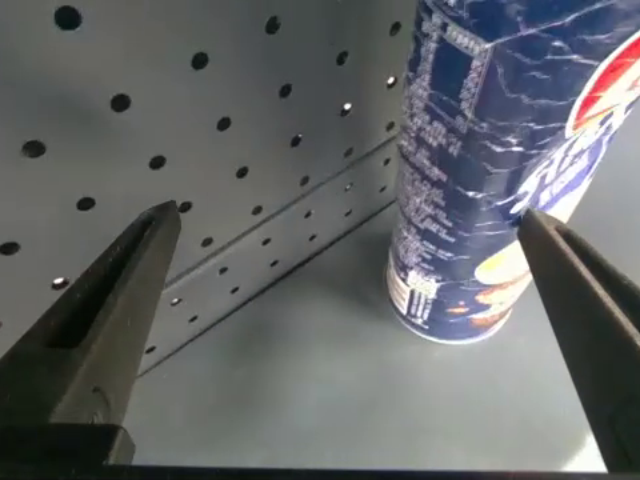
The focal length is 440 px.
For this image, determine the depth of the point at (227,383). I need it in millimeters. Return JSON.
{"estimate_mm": 213}
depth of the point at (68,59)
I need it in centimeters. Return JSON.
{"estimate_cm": 10}
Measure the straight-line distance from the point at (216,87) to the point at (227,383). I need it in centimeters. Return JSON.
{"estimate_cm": 14}
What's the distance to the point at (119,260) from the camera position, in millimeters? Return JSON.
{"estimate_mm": 100}
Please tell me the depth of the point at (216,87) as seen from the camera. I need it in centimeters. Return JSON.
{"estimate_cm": 13}
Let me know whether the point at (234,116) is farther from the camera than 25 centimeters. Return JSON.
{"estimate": false}
